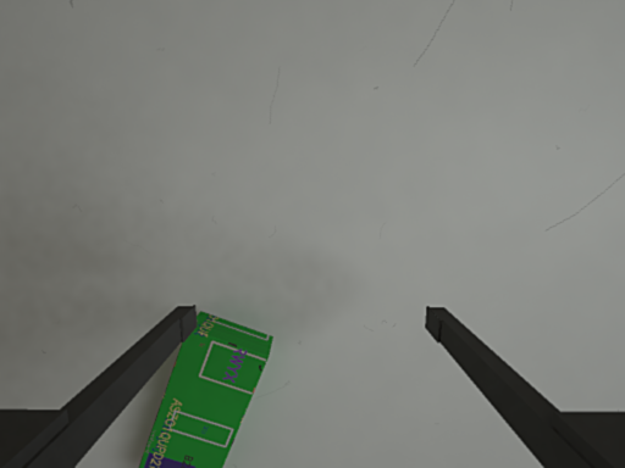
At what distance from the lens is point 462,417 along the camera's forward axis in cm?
20.2

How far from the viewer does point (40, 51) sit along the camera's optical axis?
0.15 metres

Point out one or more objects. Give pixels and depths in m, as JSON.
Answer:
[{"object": "box", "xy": [206, 395], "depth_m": 0.170}]

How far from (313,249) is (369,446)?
0.15m

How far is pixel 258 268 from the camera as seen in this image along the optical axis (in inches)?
7.04

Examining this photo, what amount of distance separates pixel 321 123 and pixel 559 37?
0.451 feet

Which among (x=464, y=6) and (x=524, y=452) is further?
(x=524, y=452)

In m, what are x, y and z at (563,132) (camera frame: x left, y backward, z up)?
(-0.146, -0.165, 0.059)

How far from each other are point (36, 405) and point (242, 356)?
0.16 metres

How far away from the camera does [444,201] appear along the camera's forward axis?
0.565 feet

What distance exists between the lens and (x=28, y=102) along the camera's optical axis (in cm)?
15.8

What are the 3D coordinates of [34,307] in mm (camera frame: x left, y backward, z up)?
(178, -182, -47)

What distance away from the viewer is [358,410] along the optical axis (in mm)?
200

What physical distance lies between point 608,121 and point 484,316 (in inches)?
5.31

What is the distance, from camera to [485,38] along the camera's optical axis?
155mm

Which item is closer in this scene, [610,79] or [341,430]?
[610,79]

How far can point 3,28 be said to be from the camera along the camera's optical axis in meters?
0.15

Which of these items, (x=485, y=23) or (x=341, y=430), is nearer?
(x=485, y=23)
